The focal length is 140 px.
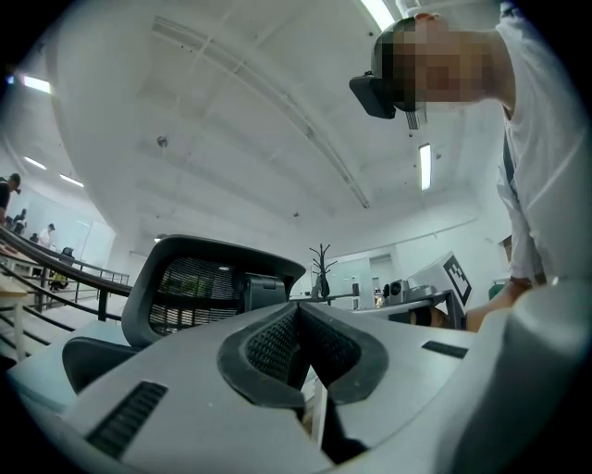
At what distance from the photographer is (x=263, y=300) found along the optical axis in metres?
0.168

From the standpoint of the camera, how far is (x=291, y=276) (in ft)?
0.955

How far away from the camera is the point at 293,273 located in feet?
0.936

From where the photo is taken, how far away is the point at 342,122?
2.653m

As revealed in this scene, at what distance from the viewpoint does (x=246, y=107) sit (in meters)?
2.343
